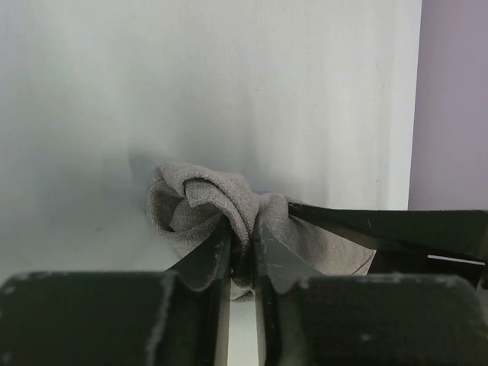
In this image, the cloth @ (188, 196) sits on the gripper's left.
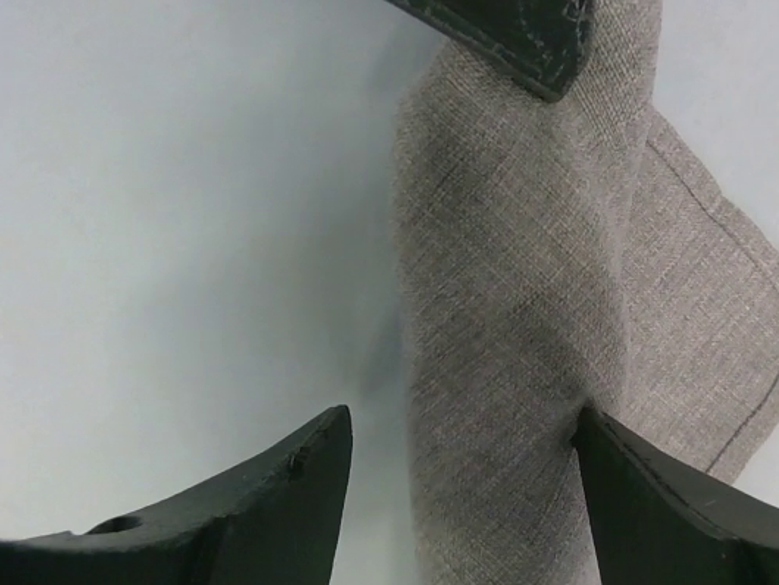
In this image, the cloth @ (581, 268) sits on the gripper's right.
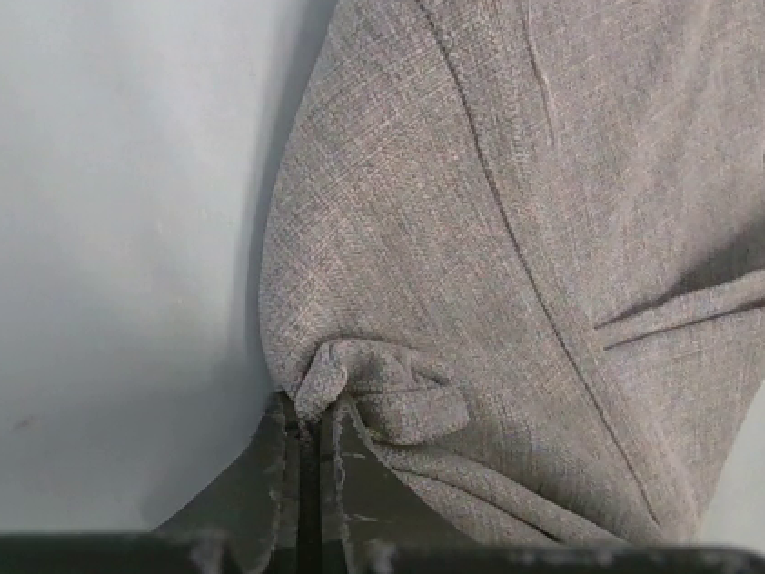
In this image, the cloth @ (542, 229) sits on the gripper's right.
